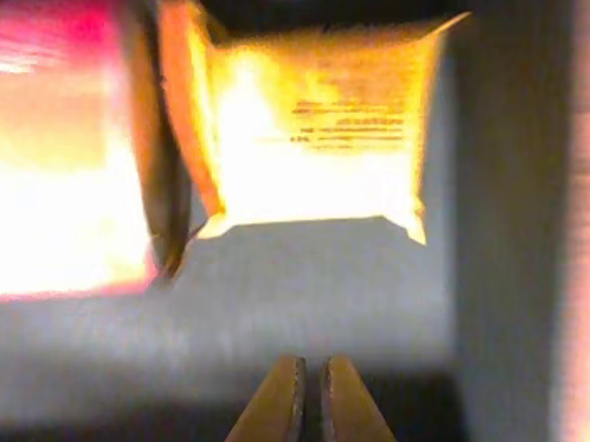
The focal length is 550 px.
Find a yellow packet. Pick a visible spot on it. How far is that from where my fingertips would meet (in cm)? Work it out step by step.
Where the fingertips would meet: pixel (304, 383), depth ≈ 9.5 cm
Yellow packet: pixel (300, 105), depth ≈ 14.0 cm
Forward = object depth - fingertip depth = 14.0 - 9.5 = 4.5 cm
Right of the fingertips ≈ -0.2 cm
Down from the fingertips ≈ -5.6 cm
Straight-line distance = √(forward² + right² + down²) = √(4.5² + (-0.2)² + (-5.6)²) = 7.2 cm
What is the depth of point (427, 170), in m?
0.174
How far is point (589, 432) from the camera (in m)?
0.204
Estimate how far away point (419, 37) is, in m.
0.145
